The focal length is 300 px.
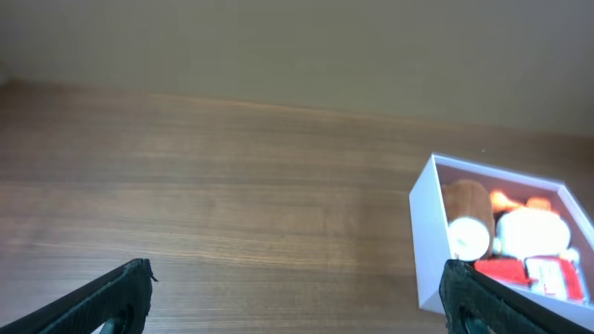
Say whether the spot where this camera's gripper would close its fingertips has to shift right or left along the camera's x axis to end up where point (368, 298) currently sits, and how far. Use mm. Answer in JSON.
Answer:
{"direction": "right", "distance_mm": 86}

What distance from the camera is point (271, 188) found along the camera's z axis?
0.476 m

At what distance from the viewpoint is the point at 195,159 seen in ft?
1.651

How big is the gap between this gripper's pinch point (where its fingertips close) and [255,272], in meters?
0.296

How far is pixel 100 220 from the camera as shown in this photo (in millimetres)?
397

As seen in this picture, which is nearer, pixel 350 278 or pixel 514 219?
pixel 350 278

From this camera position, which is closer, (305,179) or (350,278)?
(350,278)

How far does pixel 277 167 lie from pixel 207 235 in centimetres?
16.9

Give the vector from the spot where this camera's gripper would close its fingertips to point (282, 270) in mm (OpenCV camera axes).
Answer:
(-18, 95, 282)

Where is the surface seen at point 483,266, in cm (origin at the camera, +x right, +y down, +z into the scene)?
(21.5, 11.5, 34.6)

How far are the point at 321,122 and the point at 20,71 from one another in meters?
0.624

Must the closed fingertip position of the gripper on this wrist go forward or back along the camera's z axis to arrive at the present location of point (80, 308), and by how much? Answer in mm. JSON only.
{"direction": "back", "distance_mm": 30}

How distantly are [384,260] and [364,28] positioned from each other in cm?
41.5

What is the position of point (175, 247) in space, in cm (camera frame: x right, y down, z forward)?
(-15.5, 10.1, 38.2)

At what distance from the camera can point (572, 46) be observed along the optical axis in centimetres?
58.6

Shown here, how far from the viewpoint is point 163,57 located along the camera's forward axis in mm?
595

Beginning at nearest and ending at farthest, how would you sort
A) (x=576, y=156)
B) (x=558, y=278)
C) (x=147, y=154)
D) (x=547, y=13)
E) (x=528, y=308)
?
(x=528, y=308)
(x=558, y=278)
(x=147, y=154)
(x=547, y=13)
(x=576, y=156)

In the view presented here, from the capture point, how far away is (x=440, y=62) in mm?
606

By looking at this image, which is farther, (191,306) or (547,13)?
(547,13)

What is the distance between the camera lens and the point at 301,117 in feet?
2.083

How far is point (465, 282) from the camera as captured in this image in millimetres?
82

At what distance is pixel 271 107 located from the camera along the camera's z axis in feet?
2.137

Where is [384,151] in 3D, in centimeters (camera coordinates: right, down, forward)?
(16.8, -3.1, 58.1)

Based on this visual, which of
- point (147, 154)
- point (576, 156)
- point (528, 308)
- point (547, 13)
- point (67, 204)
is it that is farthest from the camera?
point (576, 156)

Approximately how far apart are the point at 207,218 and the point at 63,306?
0.367 metres

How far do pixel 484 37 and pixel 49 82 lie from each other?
0.879 metres

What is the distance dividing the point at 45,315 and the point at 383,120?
2.191ft
